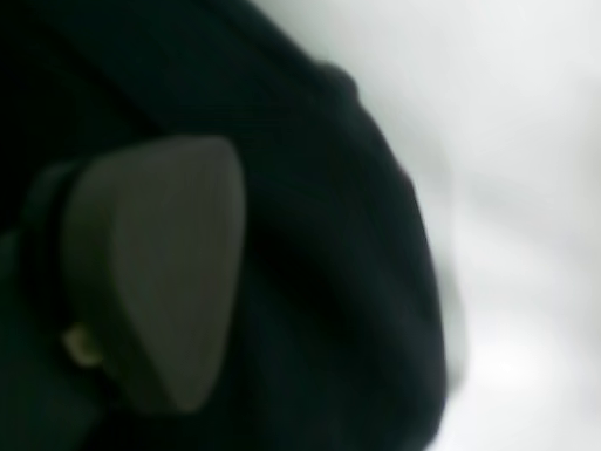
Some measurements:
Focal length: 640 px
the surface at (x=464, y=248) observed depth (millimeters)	156
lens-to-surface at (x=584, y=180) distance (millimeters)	146
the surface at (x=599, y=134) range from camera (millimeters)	144
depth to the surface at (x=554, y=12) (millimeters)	146
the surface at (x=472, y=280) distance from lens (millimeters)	156
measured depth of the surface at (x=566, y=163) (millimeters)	147
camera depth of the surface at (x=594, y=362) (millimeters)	148
